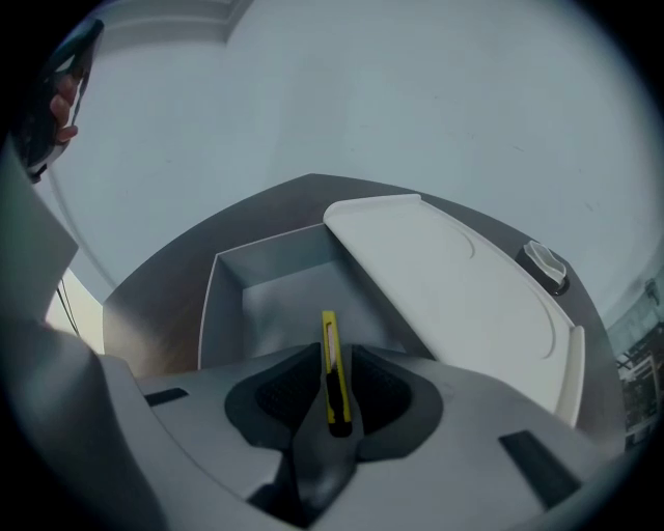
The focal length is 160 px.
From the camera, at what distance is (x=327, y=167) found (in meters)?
0.638

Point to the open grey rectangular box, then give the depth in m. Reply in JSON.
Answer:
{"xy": [224, 300], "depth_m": 0.130}

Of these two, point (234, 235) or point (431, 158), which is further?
point (431, 158)

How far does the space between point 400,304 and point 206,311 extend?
0.138 m

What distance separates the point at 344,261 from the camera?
215 millimetres

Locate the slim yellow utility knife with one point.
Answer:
(329,375)

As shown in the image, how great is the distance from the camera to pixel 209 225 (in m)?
0.338

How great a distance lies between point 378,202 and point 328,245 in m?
0.080

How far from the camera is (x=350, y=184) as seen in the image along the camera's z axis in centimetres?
55.7

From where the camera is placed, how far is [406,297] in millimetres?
96

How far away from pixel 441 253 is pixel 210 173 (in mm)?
954

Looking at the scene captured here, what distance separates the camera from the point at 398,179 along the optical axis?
537 mm

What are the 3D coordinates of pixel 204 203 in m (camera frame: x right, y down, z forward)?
(-0.675, -0.322, 0.651)

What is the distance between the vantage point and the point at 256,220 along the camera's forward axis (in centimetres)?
34.0

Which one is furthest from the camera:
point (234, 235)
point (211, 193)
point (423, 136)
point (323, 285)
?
point (211, 193)

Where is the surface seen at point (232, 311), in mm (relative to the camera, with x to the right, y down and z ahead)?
(-102, 46, 139)

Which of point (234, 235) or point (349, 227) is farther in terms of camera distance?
point (234, 235)

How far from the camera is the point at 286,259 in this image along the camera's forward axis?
0.601ft

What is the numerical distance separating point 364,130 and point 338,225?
1.881 feet
